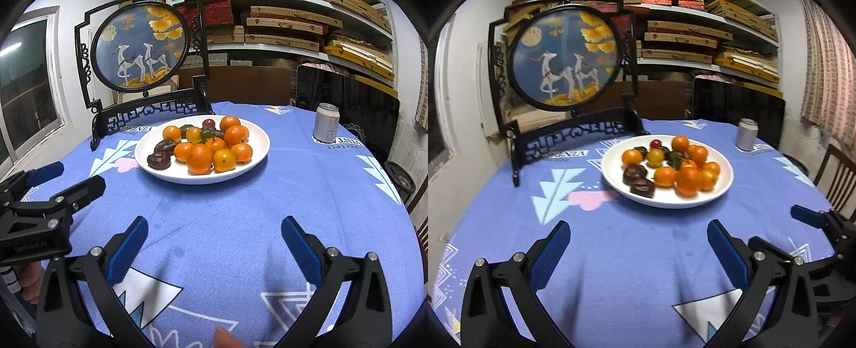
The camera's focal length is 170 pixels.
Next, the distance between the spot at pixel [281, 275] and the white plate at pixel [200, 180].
approximately 15.0cm
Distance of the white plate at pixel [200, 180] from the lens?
approximately 21.2cm
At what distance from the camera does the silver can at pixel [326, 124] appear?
approximately 31.3cm
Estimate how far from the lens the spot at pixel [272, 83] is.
approximately 96.7cm
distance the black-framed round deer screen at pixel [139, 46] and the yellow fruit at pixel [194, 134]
approximately 33.6cm
